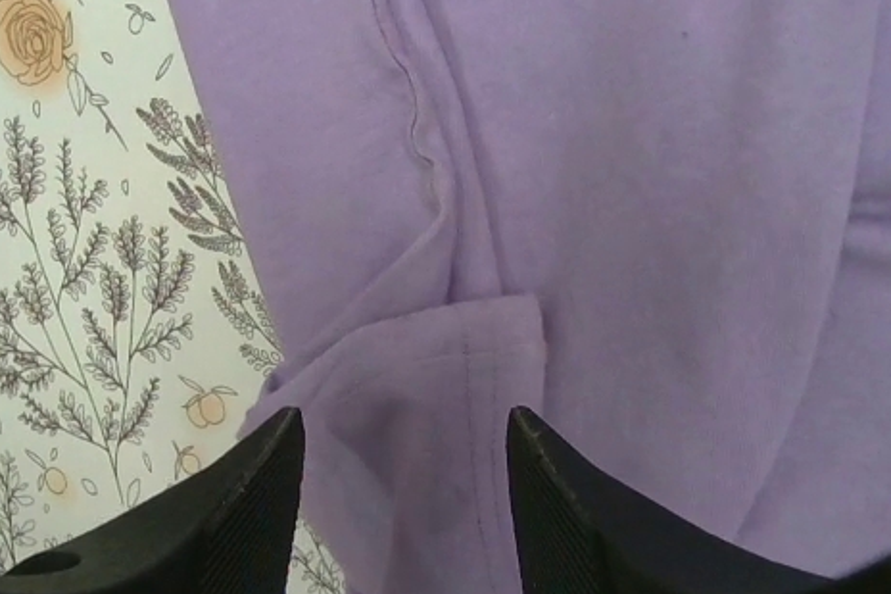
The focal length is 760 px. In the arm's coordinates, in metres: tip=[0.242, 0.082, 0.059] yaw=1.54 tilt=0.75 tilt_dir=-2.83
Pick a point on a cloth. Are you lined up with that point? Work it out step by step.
Cloth: at (632, 147)
Where the gripper would land, going straight down: (441, 390)
Gap right in the image ≈ 0.039 m
Gap up in the image ≈ 0.055 m
Image right, in the arm's axes = (cos(yaw), sin(yaw)) = (cos(1.54), sin(1.54)) = (0.031, 1.000)
Image up, in the arm's axes = (-sin(yaw), cos(yaw)) = (-1.000, 0.031)
Move = gap right · image right + gap up · image up = 0.039 · (0.031, 1.000) + 0.055 · (-1.000, 0.031) = (-0.054, 0.041) m
Goal = tip + move = (0.242, 0.082) + (-0.054, 0.041) = (0.188, 0.123) m
Length of the move = √((-0.054)² + 0.041²) = 0.068 m
Lined up (within 0.02 m)? 0.068 ≥ 0.02, so no
